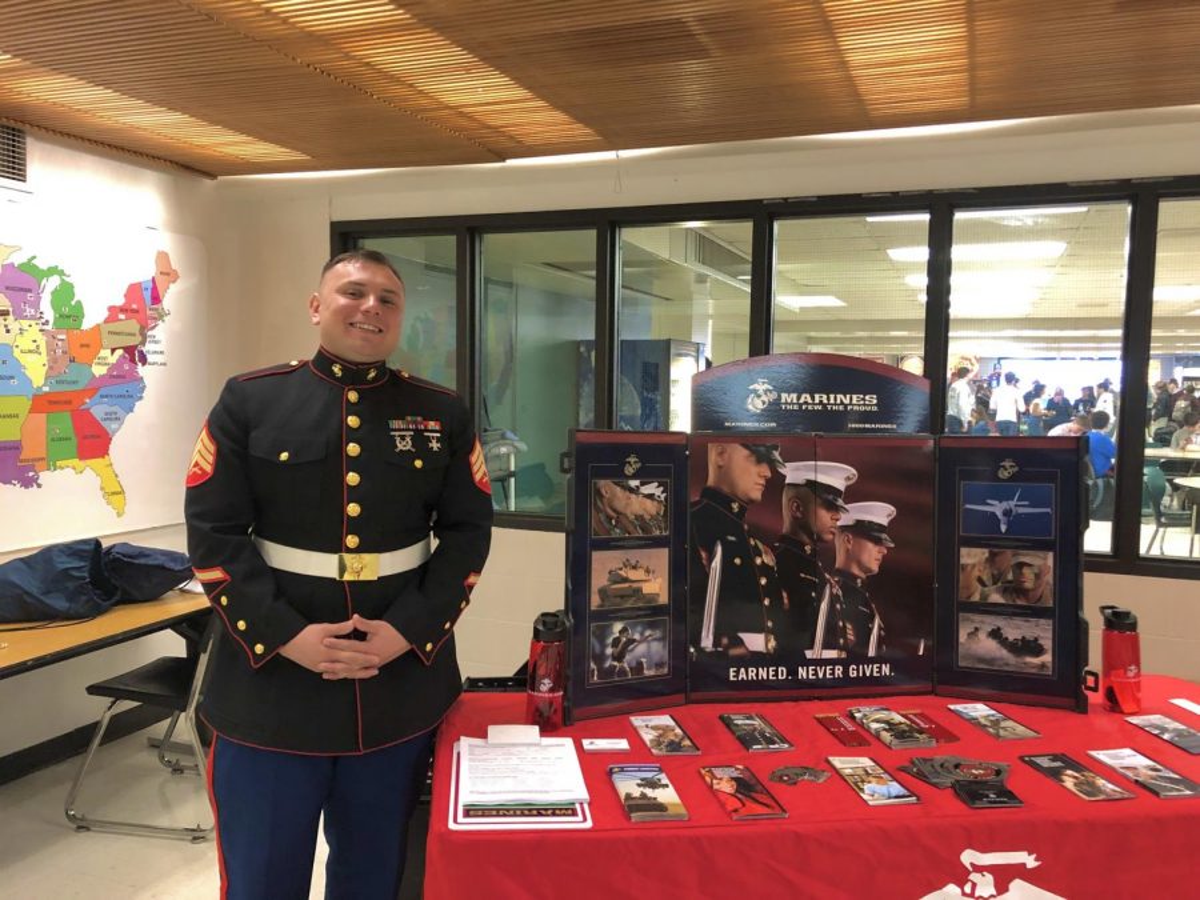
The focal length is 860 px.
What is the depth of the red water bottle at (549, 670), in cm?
179.0
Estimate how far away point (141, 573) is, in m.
3.406
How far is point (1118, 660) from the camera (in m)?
1.929
